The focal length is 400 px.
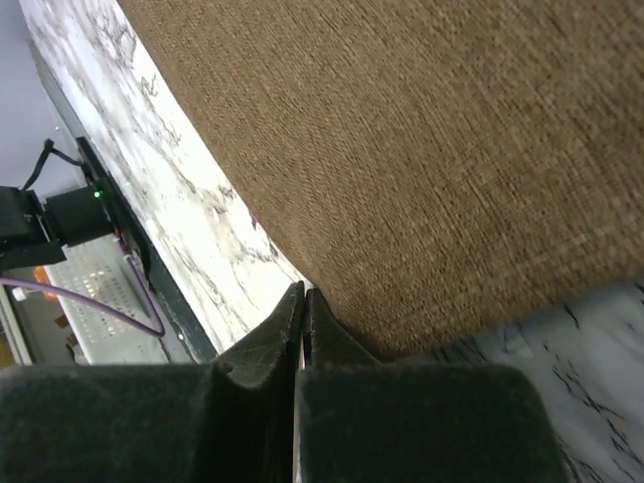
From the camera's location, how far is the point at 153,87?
0.686 ft

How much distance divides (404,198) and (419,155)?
12 mm

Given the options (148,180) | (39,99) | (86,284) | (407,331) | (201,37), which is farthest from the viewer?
(86,284)

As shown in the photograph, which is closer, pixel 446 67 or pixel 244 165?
pixel 446 67

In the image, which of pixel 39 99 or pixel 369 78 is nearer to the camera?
pixel 369 78

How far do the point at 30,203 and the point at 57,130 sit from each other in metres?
0.312

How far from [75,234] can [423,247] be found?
47.3 cm

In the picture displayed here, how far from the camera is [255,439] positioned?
5.3cm

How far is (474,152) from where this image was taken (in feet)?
0.252

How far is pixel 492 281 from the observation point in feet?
0.277

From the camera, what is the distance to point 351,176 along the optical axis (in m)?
0.109

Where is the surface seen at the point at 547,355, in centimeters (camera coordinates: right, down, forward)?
(4.6, 2.3, 8.1)

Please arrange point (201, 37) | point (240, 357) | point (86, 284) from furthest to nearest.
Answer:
1. point (86, 284)
2. point (201, 37)
3. point (240, 357)

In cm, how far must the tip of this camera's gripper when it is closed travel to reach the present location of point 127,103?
20.5

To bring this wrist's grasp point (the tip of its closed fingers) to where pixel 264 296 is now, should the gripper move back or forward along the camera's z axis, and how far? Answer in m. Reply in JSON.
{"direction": "forward", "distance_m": 0.049}

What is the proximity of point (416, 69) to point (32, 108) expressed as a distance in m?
0.749

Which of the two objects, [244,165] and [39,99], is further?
[39,99]

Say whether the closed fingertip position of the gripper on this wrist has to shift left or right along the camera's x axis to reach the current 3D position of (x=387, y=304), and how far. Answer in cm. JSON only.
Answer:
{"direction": "right", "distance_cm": 2.4}

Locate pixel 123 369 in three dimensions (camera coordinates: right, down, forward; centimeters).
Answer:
(-1.7, 1.1, 3.3)

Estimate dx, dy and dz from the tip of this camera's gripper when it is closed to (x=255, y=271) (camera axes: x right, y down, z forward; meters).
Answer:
(-0.029, -0.006, 0.046)

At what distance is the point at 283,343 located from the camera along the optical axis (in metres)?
0.090

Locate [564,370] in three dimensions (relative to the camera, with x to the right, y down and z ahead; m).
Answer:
(0.048, 0.026, 0.079)

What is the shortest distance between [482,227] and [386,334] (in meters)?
0.052

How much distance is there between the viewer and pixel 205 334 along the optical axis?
14.12 inches

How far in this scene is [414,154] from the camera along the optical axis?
89 mm

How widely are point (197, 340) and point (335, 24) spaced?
368mm

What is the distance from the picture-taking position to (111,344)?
0.601 metres
